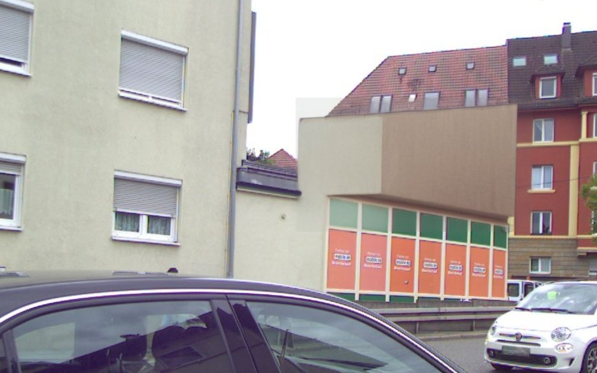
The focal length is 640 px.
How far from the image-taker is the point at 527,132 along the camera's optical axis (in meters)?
50.6

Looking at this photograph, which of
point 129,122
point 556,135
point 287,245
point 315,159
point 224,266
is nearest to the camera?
point 129,122

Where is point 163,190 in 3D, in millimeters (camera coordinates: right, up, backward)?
(-3004, -64, -14132)

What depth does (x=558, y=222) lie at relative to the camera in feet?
161

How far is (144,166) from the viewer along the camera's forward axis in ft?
45.0

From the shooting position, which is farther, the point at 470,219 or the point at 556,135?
the point at 556,135

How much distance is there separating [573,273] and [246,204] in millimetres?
38884

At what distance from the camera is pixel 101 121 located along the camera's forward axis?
43.3ft

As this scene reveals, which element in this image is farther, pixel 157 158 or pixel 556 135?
pixel 556 135

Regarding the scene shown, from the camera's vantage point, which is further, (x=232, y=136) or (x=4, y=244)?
(x=232, y=136)

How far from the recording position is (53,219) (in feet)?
40.3

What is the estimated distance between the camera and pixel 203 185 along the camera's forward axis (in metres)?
14.6

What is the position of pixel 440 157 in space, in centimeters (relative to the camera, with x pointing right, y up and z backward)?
(1081, 204, -5173)

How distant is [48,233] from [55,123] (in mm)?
2115

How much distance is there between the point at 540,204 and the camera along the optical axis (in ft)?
162

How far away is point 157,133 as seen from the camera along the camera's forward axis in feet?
46.1

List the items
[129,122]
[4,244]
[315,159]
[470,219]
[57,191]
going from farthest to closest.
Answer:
[315,159], [470,219], [129,122], [57,191], [4,244]

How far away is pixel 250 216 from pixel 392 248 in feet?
16.2

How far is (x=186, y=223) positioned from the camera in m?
14.3

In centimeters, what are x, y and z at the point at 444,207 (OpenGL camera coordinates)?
(429, -66, -1982)

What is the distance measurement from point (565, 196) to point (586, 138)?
4.11 metres

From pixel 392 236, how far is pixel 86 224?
9091mm

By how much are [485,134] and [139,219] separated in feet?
136
